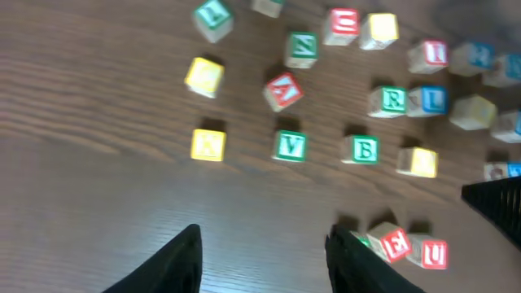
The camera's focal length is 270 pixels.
Q: Describe the move, relative to the hand, that would put the fingertips at the red-lettered cube at pixel x=340, y=25. Answer in inches. Return JSON. Count right and down and forward as positive.
A: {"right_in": 3, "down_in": -3, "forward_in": 10}
Q: what correction lines the end effector up with the yellow cube at pixel x=203, y=78? horizontal and vertical
Answer in inches. Return JSON. Use signs: + is right and down.
A: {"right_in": -2, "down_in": -1}
Q: Distance the end effector must still advance to draw level with the yellow cube at pixel x=203, y=78? Answer in inches. Return JSON.
A: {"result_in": 8}
Q: Should the jaws be shifted right to match up with the small wooden cube at pixel x=212, y=16? Return JSON.
A: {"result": false}
Q: does the gripper's pointing line pass within 2 inches of the yellow block at pixel x=208, y=139
Return JSON.
A: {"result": false}
Q: Along the hand's up/down axis, how far is the small wooden cube at pixel x=212, y=16 from the gripper's pointing line? Answer in inches. Return JSON. Use signs: + is down.
A: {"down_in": -3}
